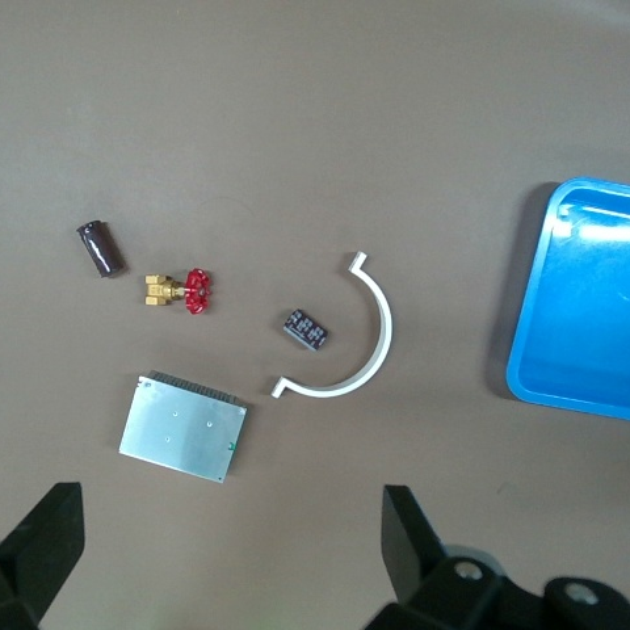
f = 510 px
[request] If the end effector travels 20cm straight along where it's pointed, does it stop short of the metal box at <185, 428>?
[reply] Yes
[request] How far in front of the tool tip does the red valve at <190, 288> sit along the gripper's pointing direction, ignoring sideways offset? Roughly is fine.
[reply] 41cm
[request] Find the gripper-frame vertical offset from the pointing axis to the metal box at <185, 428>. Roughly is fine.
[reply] Down: 10cm
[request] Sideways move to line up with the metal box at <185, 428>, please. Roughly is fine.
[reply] Left: 8cm
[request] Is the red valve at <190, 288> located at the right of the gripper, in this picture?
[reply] No
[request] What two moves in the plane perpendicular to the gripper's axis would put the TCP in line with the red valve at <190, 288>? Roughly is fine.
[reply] Left: 7cm, then up: 6cm
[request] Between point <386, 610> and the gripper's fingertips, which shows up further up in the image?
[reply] The gripper's fingertips
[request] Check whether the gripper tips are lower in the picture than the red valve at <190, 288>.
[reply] Yes
